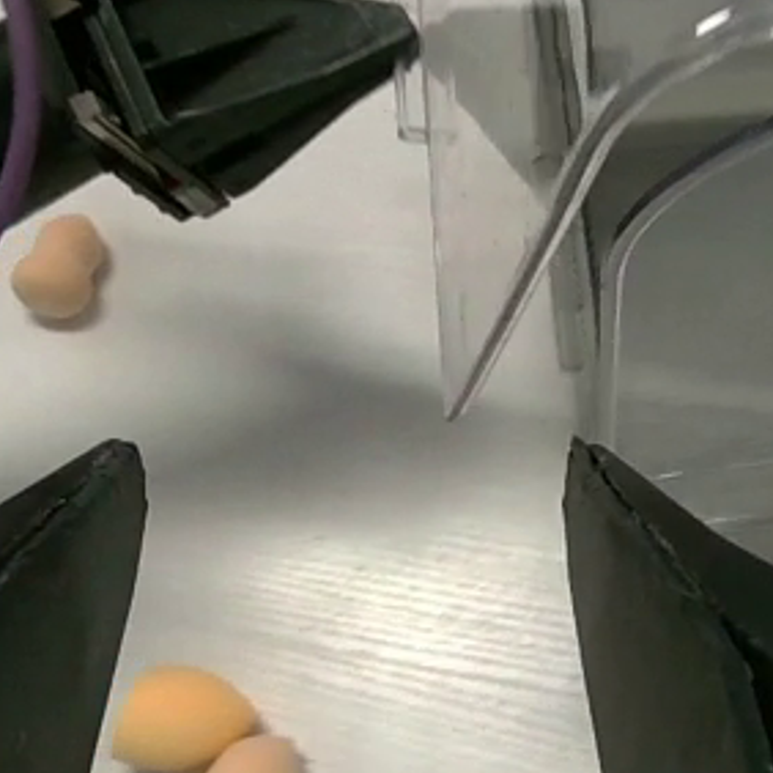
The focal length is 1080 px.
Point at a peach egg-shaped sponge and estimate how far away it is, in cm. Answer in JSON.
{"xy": [182, 716], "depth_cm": 41.7}
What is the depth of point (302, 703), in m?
0.444
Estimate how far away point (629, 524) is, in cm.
11.4
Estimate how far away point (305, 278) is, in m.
0.538
